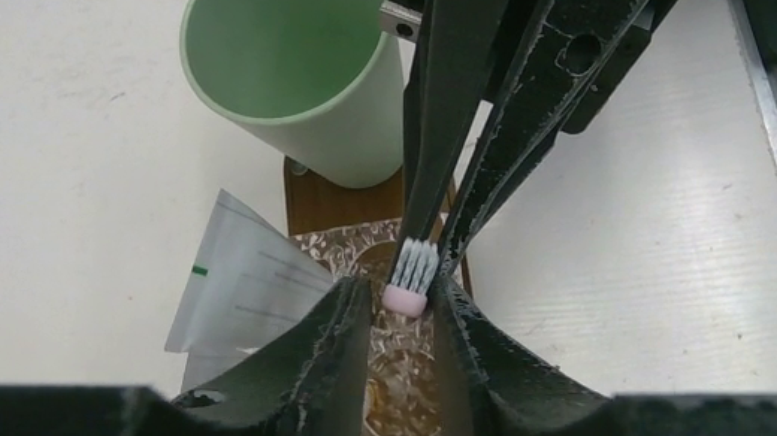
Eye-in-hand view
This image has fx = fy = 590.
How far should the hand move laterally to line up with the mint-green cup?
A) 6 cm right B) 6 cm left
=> B
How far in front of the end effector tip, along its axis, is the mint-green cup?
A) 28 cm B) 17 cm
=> B
